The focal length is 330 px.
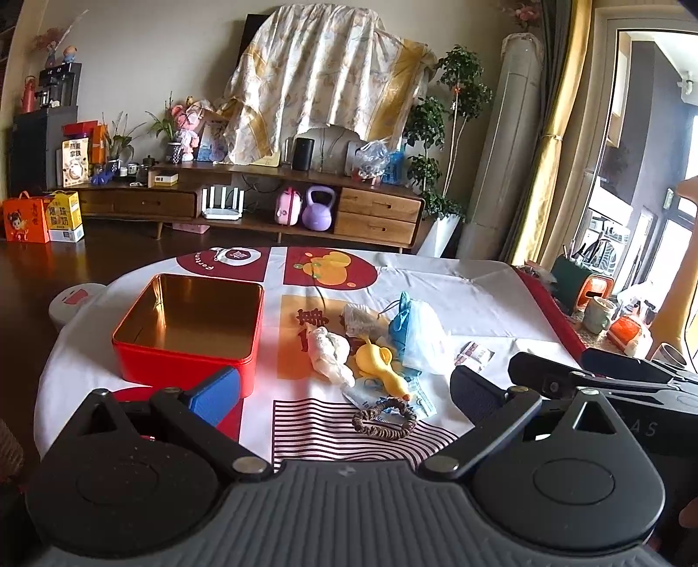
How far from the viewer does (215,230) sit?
2086 mm

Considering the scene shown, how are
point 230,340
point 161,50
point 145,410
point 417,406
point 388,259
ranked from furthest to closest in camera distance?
1. point 161,50
2. point 388,259
3. point 230,340
4. point 417,406
5. point 145,410

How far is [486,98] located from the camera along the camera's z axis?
1.685 metres

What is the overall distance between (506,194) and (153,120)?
2.417 metres

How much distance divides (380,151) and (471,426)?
184.2 cm

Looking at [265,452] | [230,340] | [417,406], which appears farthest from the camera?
[230,340]

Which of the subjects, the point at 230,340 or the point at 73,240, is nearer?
the point at 230,340

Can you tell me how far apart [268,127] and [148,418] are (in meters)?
2.065

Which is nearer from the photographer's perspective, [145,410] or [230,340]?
[145,410]

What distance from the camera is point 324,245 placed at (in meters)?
2.137

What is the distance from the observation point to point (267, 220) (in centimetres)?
199.1

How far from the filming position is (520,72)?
1.529m

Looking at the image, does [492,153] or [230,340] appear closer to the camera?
[230,340]

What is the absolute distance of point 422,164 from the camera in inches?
78.36

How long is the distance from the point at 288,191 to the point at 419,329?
1.612 metres

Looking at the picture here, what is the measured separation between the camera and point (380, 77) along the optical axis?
1757 mm

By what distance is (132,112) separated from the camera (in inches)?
65.33

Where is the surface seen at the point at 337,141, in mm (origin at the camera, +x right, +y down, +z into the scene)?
(-59, -1008, 2039)

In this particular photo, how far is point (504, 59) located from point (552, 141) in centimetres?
68.5

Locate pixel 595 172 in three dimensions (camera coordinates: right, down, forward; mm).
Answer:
(1565, -743, 1502)

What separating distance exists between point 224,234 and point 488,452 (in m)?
2.222

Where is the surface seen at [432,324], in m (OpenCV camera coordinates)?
(0.136, 0.052, 0.497)

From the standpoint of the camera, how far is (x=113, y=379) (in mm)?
336
